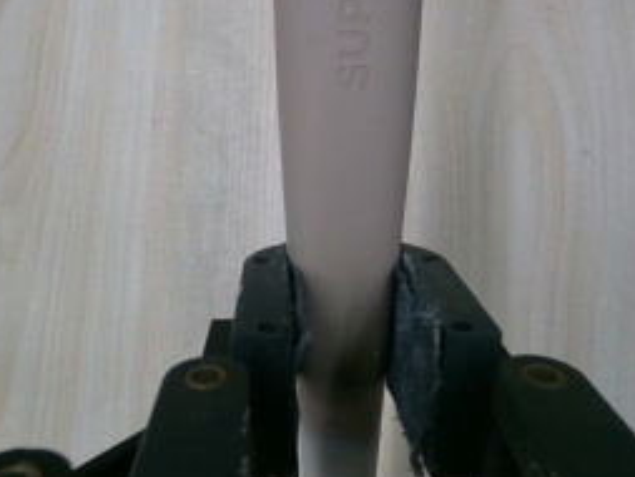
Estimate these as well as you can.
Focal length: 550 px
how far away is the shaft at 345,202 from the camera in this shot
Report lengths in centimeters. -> Roughly 8.1 centimeters.
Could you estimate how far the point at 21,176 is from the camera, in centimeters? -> It's roughly 20.3 centimeters from the lens.
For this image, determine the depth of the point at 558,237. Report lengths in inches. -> Close to 6.8 inches.
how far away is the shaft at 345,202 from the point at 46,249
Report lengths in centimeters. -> Straight line: 15.6 centimeters.
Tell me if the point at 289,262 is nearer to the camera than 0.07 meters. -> No
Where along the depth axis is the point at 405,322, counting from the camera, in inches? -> It's about 3.4 inches away.
